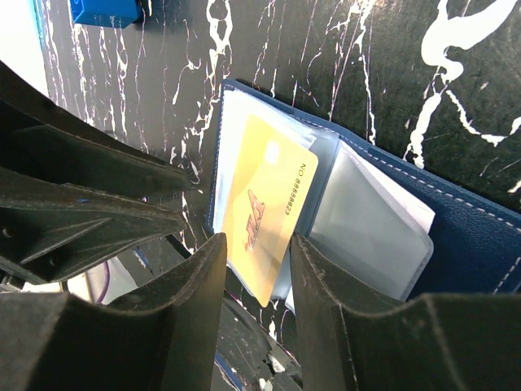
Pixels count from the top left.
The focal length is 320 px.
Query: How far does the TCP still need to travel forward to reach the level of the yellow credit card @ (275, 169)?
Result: Estimated 23 mm.
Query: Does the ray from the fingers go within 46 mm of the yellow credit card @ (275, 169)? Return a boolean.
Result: true
